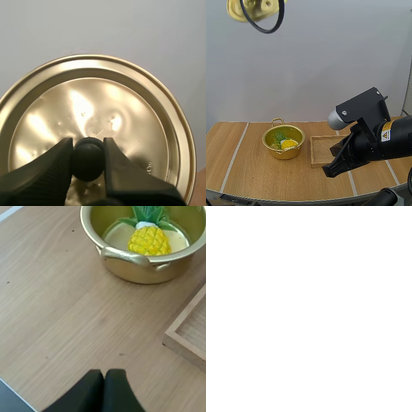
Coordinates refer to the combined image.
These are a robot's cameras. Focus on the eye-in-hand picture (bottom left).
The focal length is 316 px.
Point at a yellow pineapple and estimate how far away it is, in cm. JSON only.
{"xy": [147, 237], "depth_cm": 37.9}
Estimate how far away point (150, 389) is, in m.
0.33
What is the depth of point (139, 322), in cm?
37.9
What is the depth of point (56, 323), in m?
0.37
